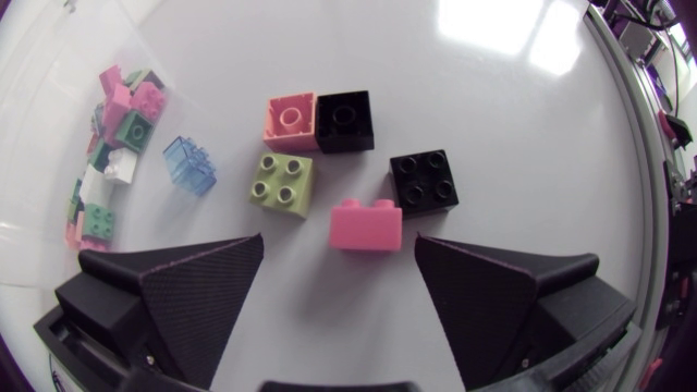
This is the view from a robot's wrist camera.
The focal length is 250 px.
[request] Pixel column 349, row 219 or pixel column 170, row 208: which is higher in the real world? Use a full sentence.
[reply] Of pixel column 349, row 219 and pixel column 170, row 208, pixel column 349, row 219 is higher.
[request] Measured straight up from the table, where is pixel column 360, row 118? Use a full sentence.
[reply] Measured up from the table, pixel column 360, row 118 is at 20 millimeters.
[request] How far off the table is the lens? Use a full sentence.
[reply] The lens's height over the table is 140 millimeters.
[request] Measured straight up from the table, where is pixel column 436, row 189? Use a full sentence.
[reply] Pixel column 436, row 189 is 22 millimeters above the table.
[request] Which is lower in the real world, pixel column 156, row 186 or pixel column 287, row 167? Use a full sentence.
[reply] The one that's lower is pixel column 156, row 186.
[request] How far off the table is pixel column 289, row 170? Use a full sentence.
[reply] Measured up from the table, pixel column 289, row 170 is at 20 millimeters.
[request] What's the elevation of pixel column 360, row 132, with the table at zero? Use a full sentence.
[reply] Pixel column 360, row 132 is 21 millimeters above the table.
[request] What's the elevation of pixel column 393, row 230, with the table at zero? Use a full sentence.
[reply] Pixel column 393, row 230 is 31 millimeters above the table.
